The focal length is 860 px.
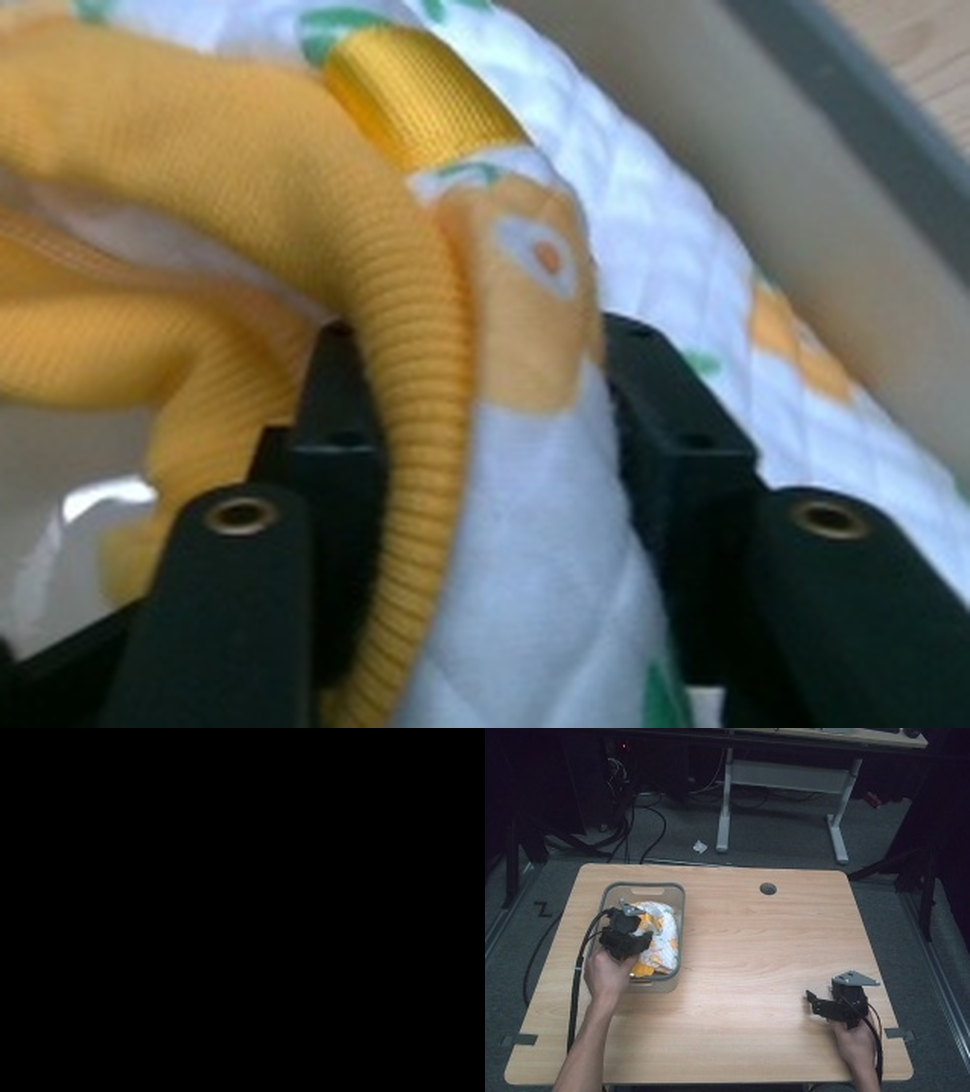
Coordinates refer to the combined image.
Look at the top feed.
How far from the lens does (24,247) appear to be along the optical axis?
116mm

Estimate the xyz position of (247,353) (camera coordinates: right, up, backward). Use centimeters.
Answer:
(-3.4, 0.1, -12.1)

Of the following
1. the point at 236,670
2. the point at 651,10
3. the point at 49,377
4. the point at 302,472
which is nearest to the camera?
the point at 236,670

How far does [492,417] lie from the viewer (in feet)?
0.256

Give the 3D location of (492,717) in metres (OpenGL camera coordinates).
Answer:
(0.000, -0.029, -0.071)

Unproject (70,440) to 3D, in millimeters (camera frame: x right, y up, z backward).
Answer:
(-96, -18, -191)

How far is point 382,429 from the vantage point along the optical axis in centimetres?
8.1

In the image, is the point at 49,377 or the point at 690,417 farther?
the point at 49,377

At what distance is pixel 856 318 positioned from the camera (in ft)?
0.490

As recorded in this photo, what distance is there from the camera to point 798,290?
16.3cm

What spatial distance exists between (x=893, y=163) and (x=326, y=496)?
0.103 metres

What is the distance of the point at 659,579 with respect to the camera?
0.266ft

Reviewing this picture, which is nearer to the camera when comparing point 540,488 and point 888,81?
point 540,488

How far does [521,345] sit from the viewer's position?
0.264 ft

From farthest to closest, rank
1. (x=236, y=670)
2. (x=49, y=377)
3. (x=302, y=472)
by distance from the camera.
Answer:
1. (x=49, y=377)
2. (x=302, y=472)
3. (x=236, y=670)

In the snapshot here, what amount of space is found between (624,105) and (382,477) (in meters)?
0.140

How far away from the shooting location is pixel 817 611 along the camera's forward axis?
6.4 centimetres

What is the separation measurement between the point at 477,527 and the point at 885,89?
0.324ft

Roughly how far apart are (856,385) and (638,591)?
0.282ft

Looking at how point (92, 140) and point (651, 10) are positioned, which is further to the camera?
point (651, 10)

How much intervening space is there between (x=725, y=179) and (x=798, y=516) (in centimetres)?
11.0

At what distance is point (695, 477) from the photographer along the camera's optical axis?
0.079 meters
